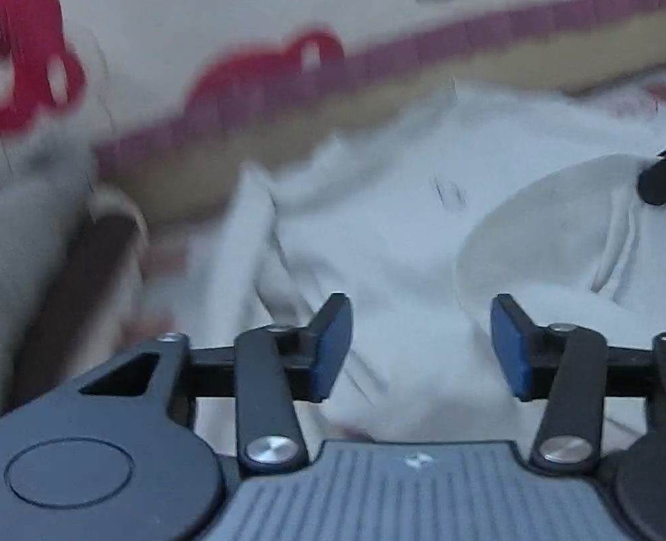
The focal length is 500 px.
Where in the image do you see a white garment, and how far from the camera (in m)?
(410, 211), 0.422 m

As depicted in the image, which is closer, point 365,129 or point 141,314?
point 141,314

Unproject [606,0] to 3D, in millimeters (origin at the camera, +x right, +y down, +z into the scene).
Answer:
(327, -327, 475)

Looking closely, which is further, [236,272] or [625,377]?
[236,272]

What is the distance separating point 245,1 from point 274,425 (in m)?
0.48

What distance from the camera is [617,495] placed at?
51 mm

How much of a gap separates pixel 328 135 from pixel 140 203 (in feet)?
0.76

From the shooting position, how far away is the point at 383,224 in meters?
0.40

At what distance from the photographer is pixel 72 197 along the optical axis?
1.171 ft

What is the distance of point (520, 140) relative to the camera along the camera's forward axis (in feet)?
1.53

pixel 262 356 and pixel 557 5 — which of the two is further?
pixel 557 5

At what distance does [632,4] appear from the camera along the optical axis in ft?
1.57

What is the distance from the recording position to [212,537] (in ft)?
0.17

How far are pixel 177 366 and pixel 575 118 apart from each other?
0.48m

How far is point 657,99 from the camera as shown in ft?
1.46

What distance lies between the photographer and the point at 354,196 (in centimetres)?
45.9

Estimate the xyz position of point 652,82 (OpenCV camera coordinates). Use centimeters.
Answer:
(38.4, -22.2, 48.0)
